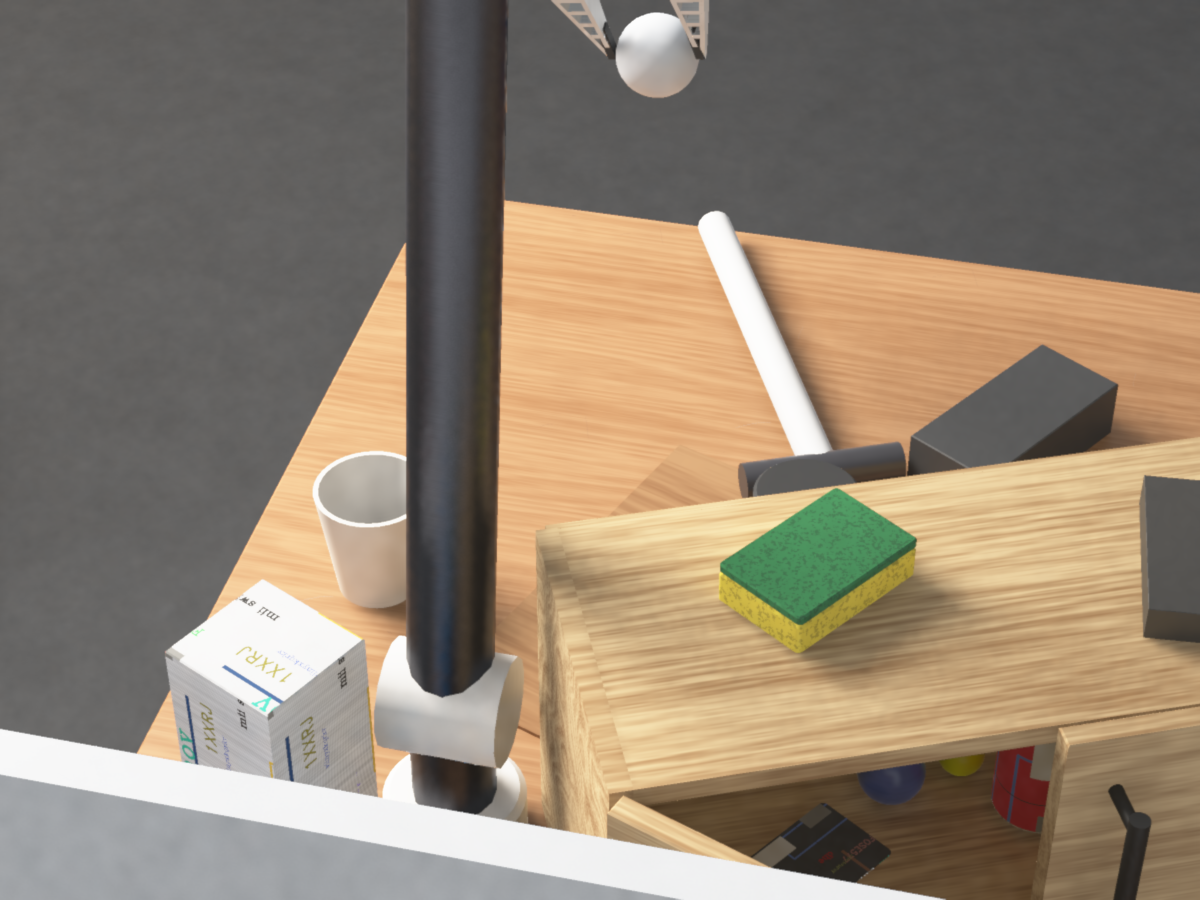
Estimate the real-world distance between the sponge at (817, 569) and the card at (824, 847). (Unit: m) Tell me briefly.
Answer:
~0.23 meters
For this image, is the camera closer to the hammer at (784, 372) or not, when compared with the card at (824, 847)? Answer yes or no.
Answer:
no
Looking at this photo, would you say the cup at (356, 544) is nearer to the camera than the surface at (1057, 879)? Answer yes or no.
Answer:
no
